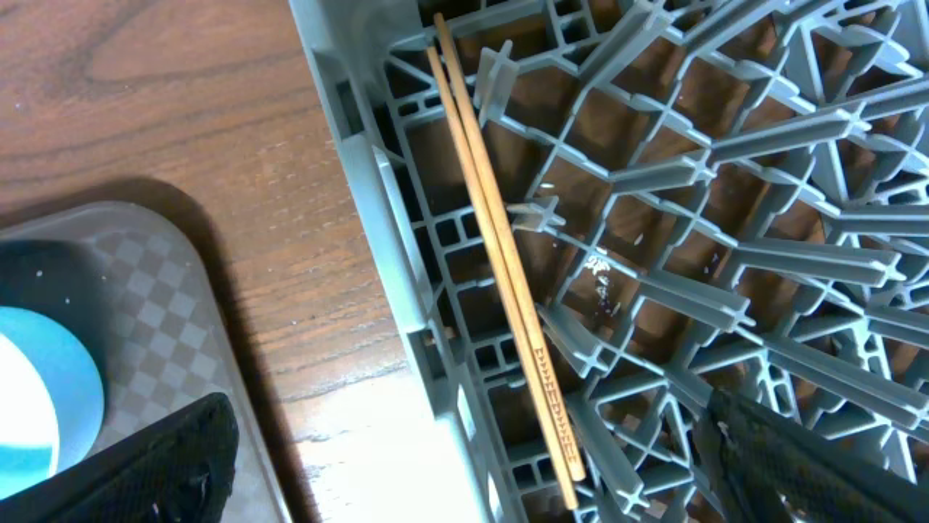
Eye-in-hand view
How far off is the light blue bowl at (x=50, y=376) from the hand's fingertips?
23 centimetres.

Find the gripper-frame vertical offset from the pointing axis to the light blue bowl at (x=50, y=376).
Down 7 centimetres.

